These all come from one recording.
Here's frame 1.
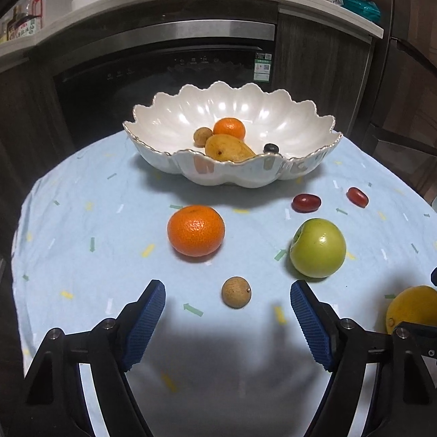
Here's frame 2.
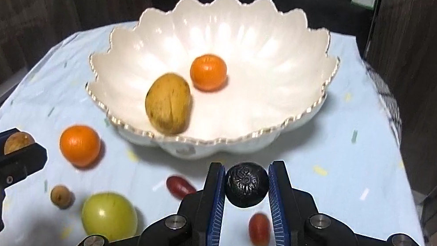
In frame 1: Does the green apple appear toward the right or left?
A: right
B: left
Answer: A
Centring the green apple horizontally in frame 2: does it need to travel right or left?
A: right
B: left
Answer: A
